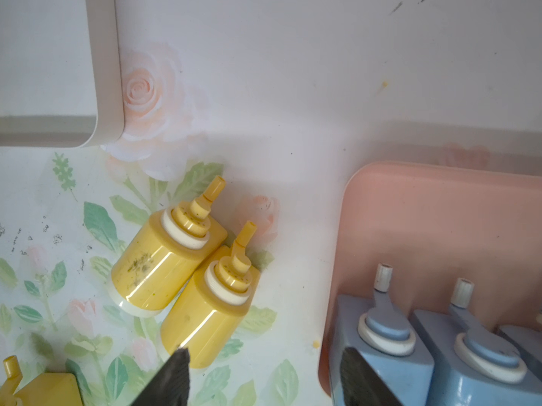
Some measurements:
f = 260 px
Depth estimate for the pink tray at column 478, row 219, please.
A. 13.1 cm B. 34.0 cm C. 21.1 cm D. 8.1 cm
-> C. 21.1 cm
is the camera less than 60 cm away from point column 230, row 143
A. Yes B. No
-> A. Yes
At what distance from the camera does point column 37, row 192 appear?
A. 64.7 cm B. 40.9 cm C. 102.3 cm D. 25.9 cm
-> D. 25.9 cm
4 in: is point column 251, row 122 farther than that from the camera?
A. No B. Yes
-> B. Yes
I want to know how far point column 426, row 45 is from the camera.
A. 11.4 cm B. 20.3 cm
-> B. 20.3 cm
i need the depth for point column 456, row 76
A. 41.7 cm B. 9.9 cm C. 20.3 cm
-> C. 20.3 cm
